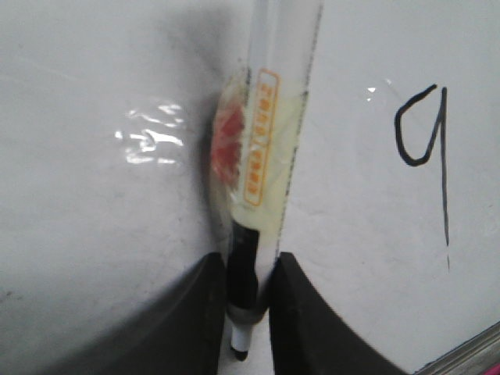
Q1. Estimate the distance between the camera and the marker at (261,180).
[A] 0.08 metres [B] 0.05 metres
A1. A

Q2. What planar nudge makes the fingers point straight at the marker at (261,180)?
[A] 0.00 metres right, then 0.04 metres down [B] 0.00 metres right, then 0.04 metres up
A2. B

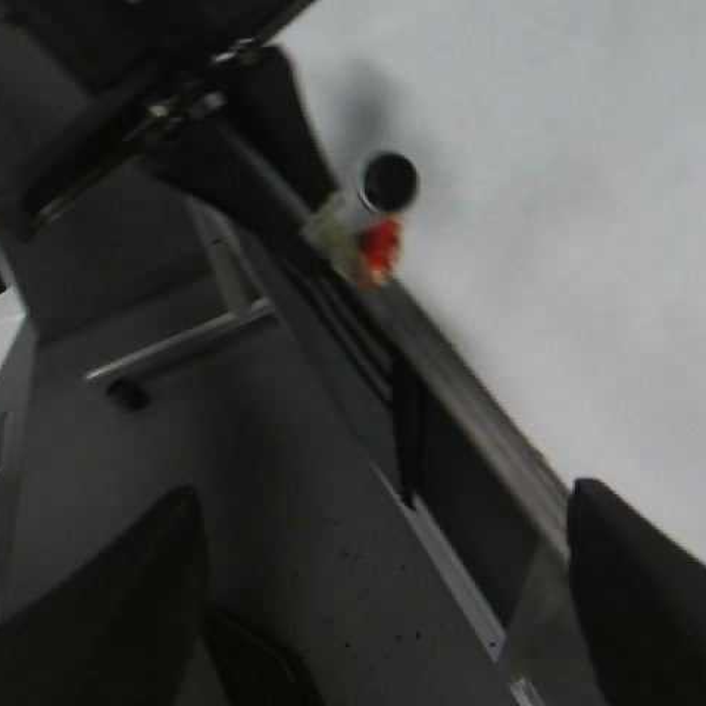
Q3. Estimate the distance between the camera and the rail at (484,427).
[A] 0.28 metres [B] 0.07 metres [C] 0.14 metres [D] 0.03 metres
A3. A

